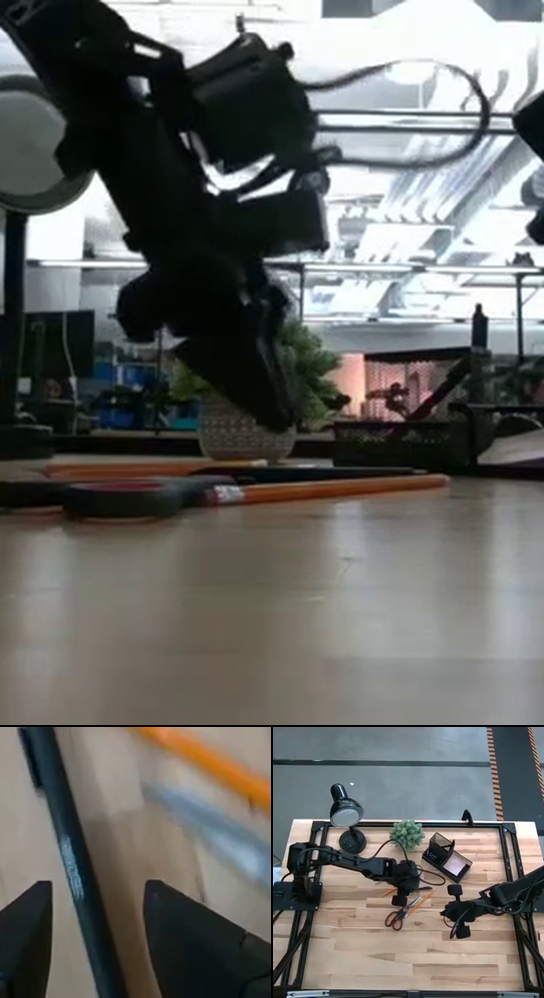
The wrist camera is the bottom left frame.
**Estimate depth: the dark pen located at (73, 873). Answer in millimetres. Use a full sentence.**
Along the camera's viewing axis, the dark pen located at (73, 873) is 140 mm out.

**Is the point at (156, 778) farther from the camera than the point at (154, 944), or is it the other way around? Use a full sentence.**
Of the two, the point at (156, 778) and the point at (154, 944), the farther is the point at (156, 778).

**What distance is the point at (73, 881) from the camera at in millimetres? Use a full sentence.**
Relative to the camera, the point at (73, 881) sits at a depth of 140 mm.

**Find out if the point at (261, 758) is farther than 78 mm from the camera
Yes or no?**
Yes

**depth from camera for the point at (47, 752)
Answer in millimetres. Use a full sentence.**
The point at (47, 752) has a depth from the camera of 141 mm.

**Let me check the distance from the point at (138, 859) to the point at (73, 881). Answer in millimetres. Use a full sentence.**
The real-world distance between the point at (138, 859) and the point at (73, 881) is approximately 25 mm.

